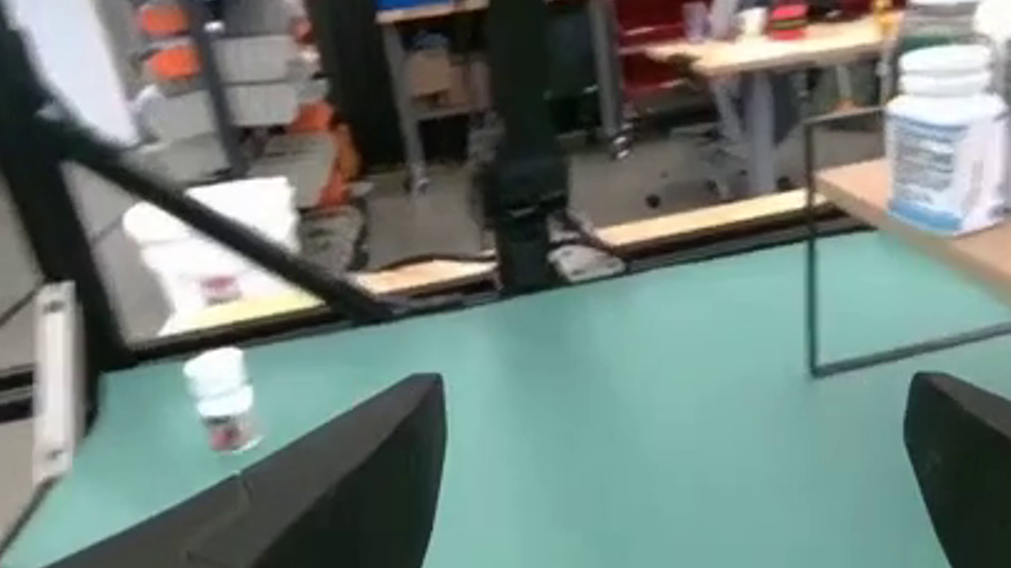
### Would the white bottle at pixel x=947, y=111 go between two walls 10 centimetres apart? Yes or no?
yes

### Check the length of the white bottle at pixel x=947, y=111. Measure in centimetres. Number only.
8.7

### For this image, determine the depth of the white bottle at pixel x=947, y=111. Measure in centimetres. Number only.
36.9

